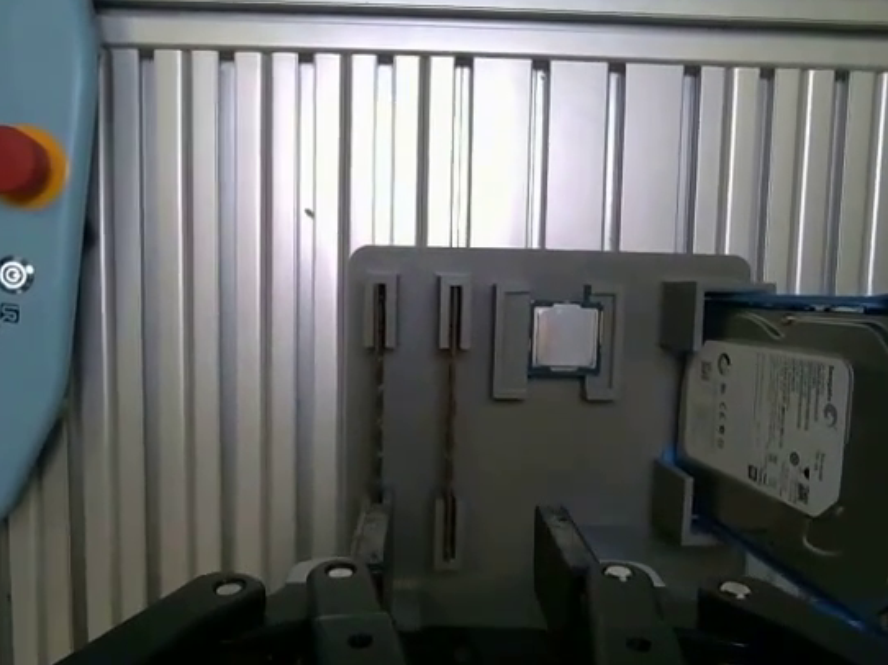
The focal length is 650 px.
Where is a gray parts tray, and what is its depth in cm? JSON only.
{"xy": [548, 488], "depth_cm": 33.7}
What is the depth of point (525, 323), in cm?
32.1
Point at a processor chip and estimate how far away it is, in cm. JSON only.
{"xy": [564, 341], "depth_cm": 32.0}
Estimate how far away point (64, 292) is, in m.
0.30
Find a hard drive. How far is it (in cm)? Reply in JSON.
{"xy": [785, 421], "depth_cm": 24.8}
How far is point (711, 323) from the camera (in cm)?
30.2
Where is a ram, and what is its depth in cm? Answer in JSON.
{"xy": [379, 413], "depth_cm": 33.1}
